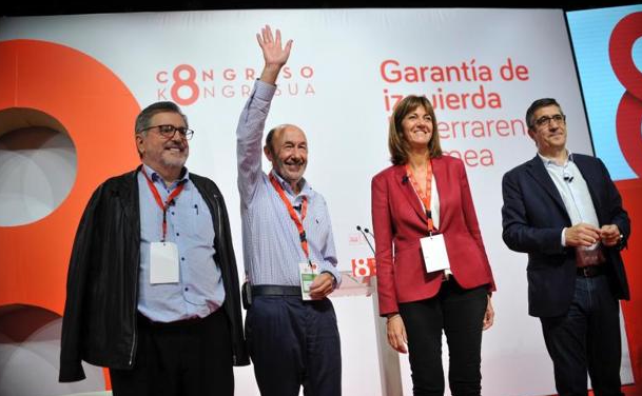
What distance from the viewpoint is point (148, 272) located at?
1.92 meters

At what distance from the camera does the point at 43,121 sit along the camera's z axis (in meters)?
4.10

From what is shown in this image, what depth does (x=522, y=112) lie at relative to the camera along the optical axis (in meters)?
4.47

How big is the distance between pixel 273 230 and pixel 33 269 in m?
2.33

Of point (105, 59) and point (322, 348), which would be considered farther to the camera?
point (105, 59)

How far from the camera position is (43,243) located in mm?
3752

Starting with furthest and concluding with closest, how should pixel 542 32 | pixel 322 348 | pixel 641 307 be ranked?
pixel 542 32, pixel 641 307, pixel 322 348

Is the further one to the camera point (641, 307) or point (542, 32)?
point (542, 32)

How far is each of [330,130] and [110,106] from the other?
1.59m

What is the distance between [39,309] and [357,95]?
2.78 meters

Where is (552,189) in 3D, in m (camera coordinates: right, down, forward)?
(1.02, -0.04, 2.47)

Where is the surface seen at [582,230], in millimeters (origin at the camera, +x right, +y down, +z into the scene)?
(1045, 129, 2235)

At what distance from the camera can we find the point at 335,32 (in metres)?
4.38

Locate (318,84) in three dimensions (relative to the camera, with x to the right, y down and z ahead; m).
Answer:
(-0.02, -0.86, 4.25)

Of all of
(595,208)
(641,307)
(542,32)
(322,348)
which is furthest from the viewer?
(542,32)

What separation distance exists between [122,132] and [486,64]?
2.85 metres

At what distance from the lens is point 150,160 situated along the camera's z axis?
7.05ft

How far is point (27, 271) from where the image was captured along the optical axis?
370cm

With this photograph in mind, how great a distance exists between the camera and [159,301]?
1.88 m

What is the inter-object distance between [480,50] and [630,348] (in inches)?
98.8

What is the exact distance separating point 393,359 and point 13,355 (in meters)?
2.68

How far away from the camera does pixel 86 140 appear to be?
3.92 meters

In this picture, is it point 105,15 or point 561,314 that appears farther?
point 105,15
